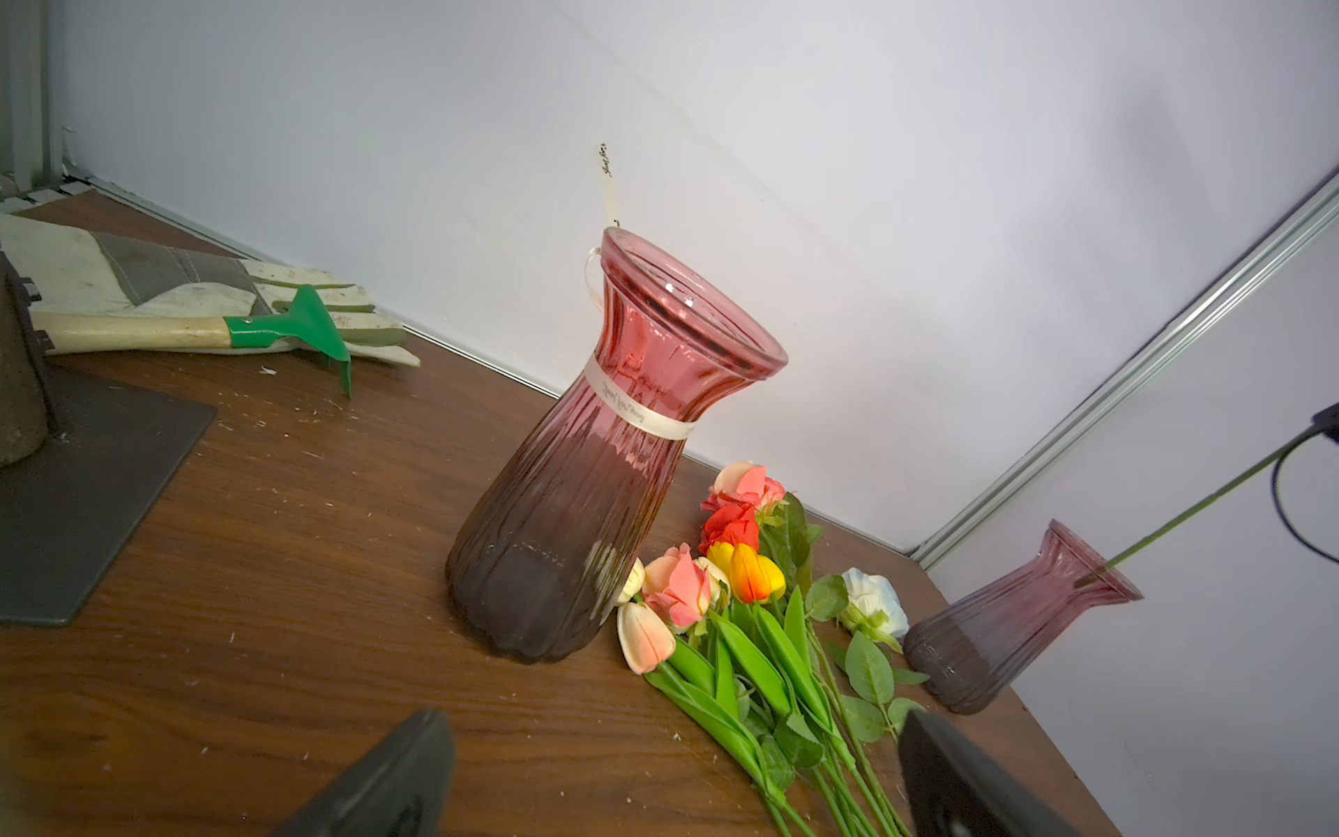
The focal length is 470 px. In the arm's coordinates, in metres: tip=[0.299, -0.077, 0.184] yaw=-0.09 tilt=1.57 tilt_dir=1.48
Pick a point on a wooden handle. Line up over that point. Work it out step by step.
Wooden handle: at (150, 335)
Going straight down, the gripper lands: below the image
Gap right in the image ~ -0.271 m
Gap up in the image ~ 0.214 m
Image right, in the arm's axes = (cos(yaw), sin(yaw)) = (cos(-0.09), sin(-0.09)) = (0.996, -0.090)
Image up, in the arm's axes = (-sin(yaw), cos(yaw)) = (0.090, 0.996)
Move = gap right * image right + gap up * image up = -0.271 * (0.996, -0.090) + 0.214 * (0.090, 0.996) = (-0.251, 0.238) m
New position = tip + move = (0.299, -0.077) + (-0.251, 0.238) = (0.048, 0.161) m
Length of the move = sqrt((-0.251)**2 + 0.238**2) = 0.346 m
Lined up to begin with (within 0.02 m)? 0.346 >= 0.02, so no
